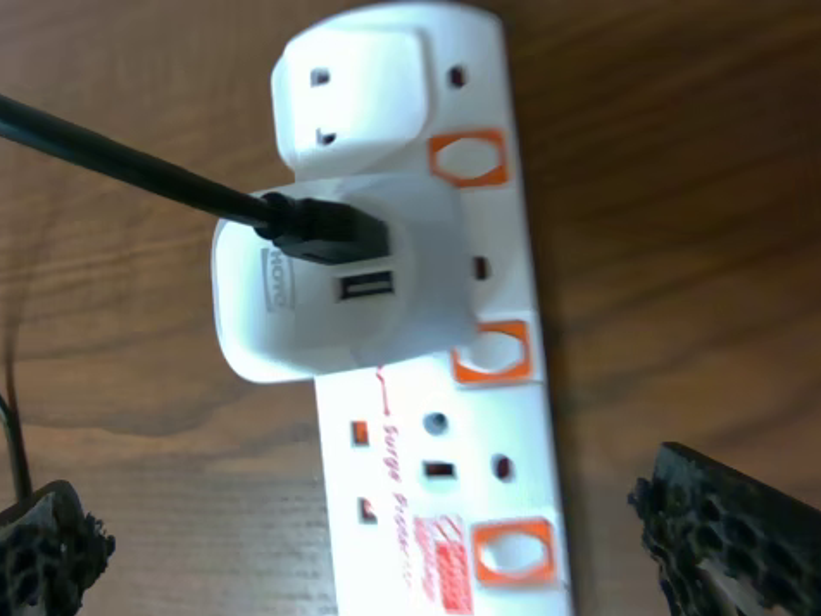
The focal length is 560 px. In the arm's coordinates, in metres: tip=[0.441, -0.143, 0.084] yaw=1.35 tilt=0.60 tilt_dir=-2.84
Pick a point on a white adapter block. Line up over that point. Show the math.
White adapter block: pixel (390, 75)
Spot straight below the gripper: (422, 451)
Error right in the picture ~ -0.007 m
Error up in the picture ~ 0.108 m
Picture right, in the arm's axes = (cos(yaw), sin(yaw)) = (cos(1.35), sin(1.35)) = (0.219, 0.976)
Picture up, in the arm's axes = (-sin(yaw), cos(yaw)) = (-0.976, 0.219)
Move = error right * picture right + error up * picture up = -0.007 * (0.219, 0.976) + 0.108 * (-0.976, 0.219) = (-0.107, 0.017) m
New position = tip + move = (0.441, -0.143) + (-0.107, 0.017) = (0.334, -0.126) m
Distance to move = sqrt((-0.107)**2 + 0.017**2) = 0.108 m
Lined up to begin with (within 0.02 m)? 0.108 >= 0.02, so no
